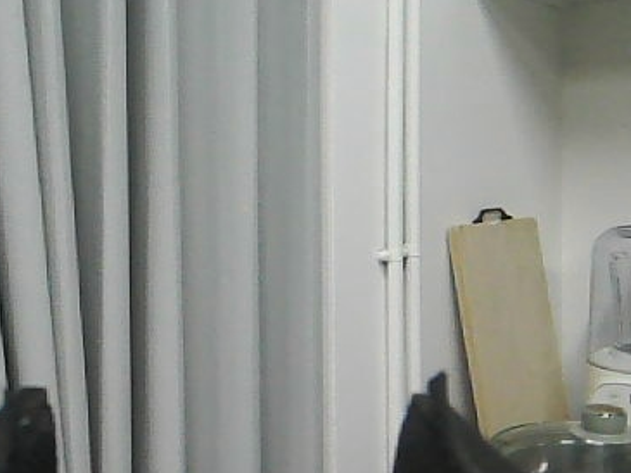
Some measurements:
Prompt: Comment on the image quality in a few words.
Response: Slightly grainy and soft, evenly lit.

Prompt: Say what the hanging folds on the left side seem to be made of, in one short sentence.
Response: They seem to be made of fabric.

Prompt: is the camera less than 1 m away from the surface at [599, 197]
Response: No

Prompt: How far back from the lens is the surface at [412, 107]? Tell me briefly.
Response: The depth is 1.13 m.

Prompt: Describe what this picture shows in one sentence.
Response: A pale grey curtain hangs on the left beside a white panel, with a light brown board leaning against a white wall on the right near a glass lid with a knob and a clear container, and dark gripper tips showing at the bottom edge.

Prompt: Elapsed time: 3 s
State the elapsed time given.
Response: The elapsed time is 3 s.

Prompt: Which one is less deep in the scene, the surface at [535, 235] or the surface at [446, 306]? Tell me briefly.
Response: The surface at [446, 306] is in front.

Prompt: please estimate depth for the wooden cutting board at [510, 320]
Tell me briefly.
Response: The wooden cutting board at [510, 320] sits about 1.35 m away.

